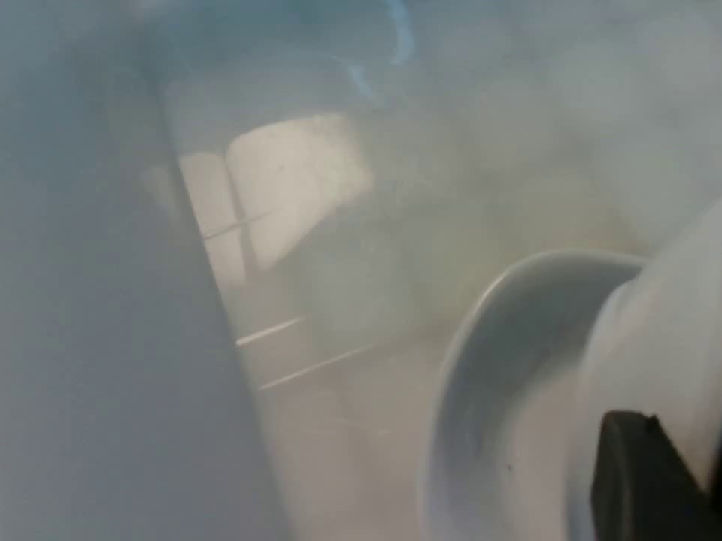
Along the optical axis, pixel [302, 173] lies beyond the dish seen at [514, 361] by 1.7 inches.
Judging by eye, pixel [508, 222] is 10.3 inches from the camera.
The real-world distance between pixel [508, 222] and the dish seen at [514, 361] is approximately 2.3 inches.
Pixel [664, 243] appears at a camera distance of 9.9 inches.
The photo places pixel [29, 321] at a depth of 10.5 inches.
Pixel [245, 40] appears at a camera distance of 11.9 inches.
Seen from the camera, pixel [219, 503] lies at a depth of 9.3 inches.
